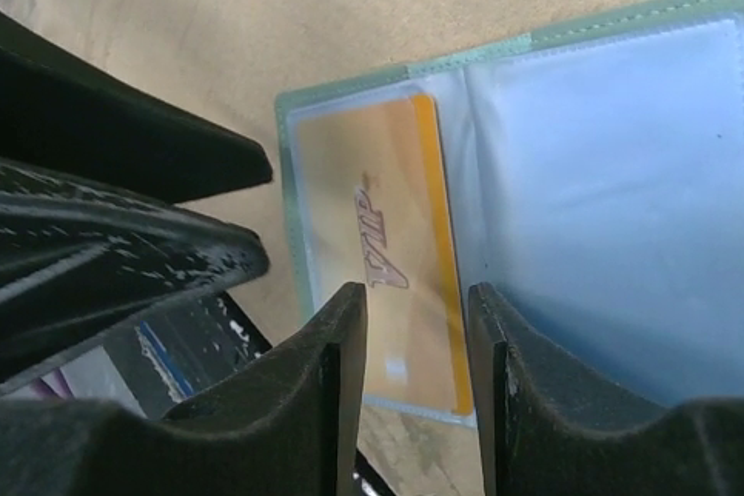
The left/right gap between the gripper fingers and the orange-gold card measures 1.1 centimetres left.
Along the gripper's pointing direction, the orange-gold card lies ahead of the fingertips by 2.5 centimetres.
